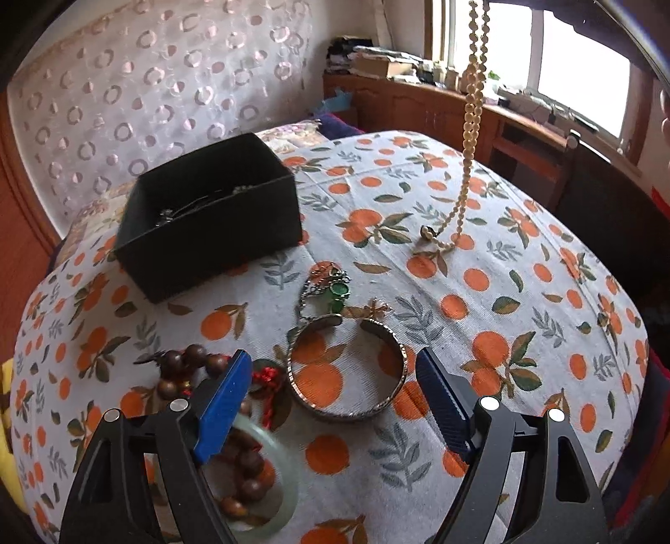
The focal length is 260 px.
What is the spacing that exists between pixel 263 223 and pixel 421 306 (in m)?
0.114

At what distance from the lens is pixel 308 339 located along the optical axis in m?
0.142

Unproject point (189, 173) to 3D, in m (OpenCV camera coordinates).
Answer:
(-0.143, -0.110, 0.206)

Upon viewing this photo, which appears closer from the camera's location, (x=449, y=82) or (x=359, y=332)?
(x=359, y=332)

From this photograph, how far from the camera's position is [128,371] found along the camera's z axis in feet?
0.406

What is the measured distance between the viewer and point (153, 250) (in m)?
0.129

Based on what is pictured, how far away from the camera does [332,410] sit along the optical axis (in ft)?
0.382

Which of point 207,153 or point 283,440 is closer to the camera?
point 283,440

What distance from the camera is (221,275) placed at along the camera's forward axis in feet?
0.566

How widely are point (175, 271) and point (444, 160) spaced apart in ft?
1.083

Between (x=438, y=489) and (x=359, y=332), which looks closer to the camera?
(x=438, y=489)

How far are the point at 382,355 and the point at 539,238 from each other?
8.24 inches

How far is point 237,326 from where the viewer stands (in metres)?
0.147

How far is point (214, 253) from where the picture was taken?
157 millimetres

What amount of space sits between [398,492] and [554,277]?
8.19 inches

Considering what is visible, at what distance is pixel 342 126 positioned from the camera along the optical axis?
3.545ft

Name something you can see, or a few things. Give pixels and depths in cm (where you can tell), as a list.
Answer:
- black box [210,222]: 13.9 cm
- pearl necklace [471,126]
- metal bangle [346,373]
- wooden beads [251,465]: 9.0 cm

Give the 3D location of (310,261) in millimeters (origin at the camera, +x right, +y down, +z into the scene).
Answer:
(-17, -17, 179)
